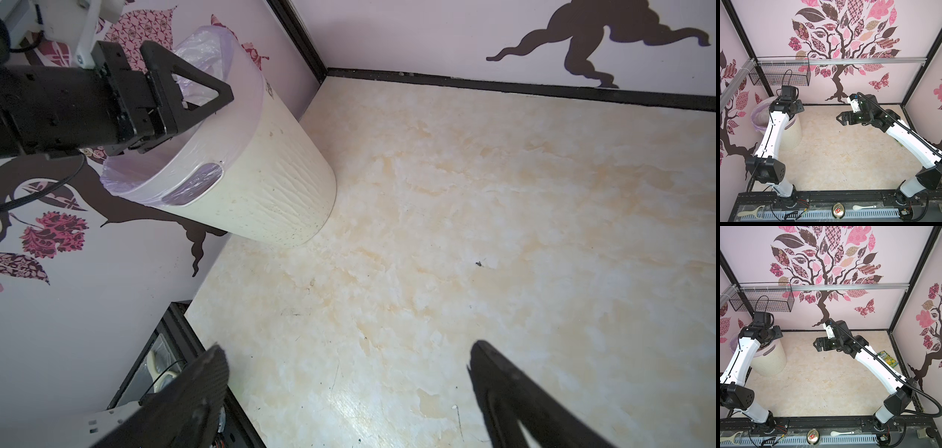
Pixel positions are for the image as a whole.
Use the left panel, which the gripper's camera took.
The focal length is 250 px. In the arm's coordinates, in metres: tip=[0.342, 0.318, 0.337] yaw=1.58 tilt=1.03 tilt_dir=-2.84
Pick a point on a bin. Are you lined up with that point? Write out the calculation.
Bin: at (271, 186)
Where the gripper would land, going straight down: (446, 356)
Gap right in the image ~ -0.192 m
Gap up in the image ~ 0.215 m
Image right, in the arm's axes = (cos(yaw), sin(yaw)) = (cos(1.58), sin(1.58)) = (-0.009, 1.000)
Image up, in the arm's axes = (-sin(yaw), cos(yaw)) = (-1.000, -0.009)
Move = gap right * image right + gap up * image up = -0.192 * (-0.009, 1.000) + 0.215 * (-1.000, -0.009) = (-0.213, -0.194) m
Target = tip + move = (0.342, 0.318) + (-0.213, -0.194) = (0.129, 0.124) m
Length of the move = sqrt((-0.213)**2 + (-0.194)**2) = 0.288 m
Lined up (within 0.02 m)? 0.288 >= 0.02, so no
